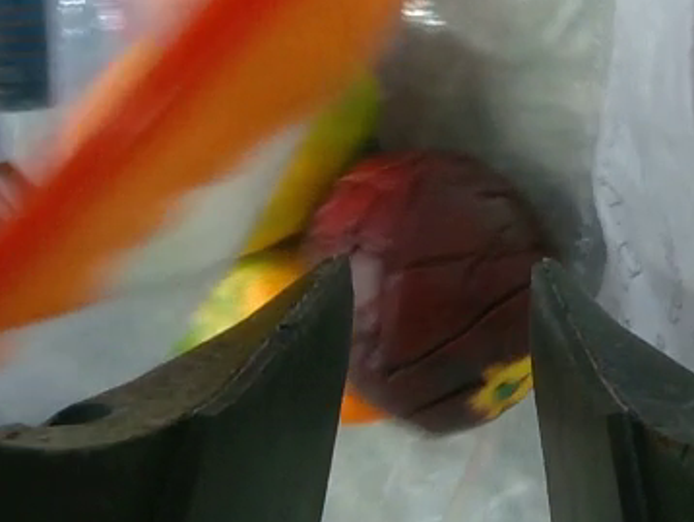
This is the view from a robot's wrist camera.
- distance camera to the point at column 481, row 276: 18 centimetres.
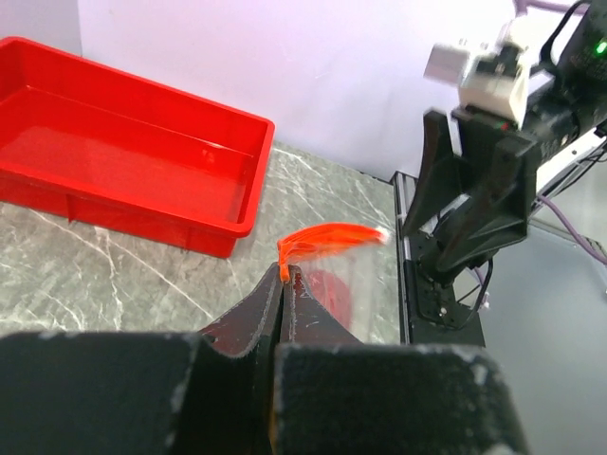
- distance camera to the point at column 429, row 112: 32 centimetres.
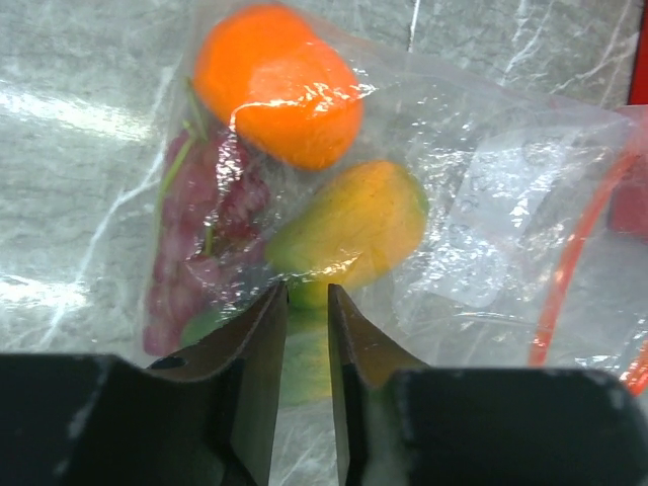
- distance camera to the point at column 423, row 332: 31 centimetres.
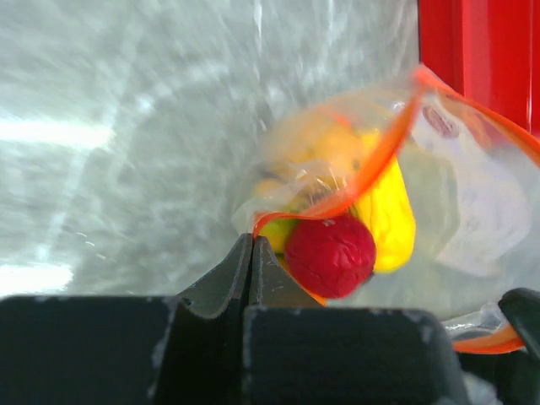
- distance camera to the point at column 239, row 93: 35 centimetres.
